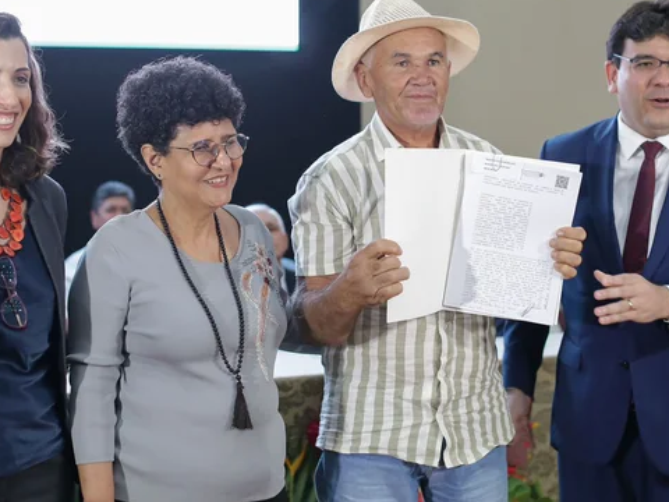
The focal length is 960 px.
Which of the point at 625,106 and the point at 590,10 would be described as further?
the point at 590,10

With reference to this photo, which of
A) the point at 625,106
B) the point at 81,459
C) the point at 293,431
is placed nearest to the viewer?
the point at 81,459

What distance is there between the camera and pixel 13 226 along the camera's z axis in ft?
6.17

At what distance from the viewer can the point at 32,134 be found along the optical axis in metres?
2.00

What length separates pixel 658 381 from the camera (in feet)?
7.17

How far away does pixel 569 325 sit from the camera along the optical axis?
2.31m

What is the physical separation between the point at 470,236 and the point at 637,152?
542 mm

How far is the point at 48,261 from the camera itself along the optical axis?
1904 millimetres

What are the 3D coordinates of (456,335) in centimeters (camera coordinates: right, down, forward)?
(26, 18, 207)

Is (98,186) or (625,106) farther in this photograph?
(98,186)

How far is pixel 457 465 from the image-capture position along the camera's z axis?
6.62ft

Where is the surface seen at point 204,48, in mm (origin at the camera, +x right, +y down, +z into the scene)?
(-739, -1150, 5436)

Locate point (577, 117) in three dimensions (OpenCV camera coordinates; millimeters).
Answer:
(1468, -803, 5782)

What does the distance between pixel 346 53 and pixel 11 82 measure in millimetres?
737

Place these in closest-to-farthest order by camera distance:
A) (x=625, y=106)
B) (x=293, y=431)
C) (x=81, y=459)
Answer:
(x=81, y=459)
(x=625, y=106)
(x=293, y=431)

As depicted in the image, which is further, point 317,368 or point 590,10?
point 590,10

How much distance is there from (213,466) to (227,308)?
0.31 metres

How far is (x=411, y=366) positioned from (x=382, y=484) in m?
0.25

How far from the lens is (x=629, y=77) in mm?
2242

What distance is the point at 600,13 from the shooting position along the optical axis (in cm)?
558

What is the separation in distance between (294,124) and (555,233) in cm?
403

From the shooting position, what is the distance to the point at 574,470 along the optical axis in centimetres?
233

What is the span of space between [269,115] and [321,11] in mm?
693
